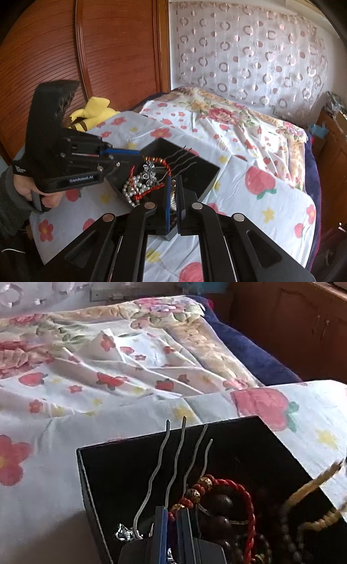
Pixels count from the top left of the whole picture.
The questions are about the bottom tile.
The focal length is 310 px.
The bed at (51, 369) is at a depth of 818 millimeters.
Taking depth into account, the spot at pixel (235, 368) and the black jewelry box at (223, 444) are 782 millimeters apart.
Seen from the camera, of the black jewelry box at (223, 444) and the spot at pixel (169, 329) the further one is the spot at pixel (169, 329).
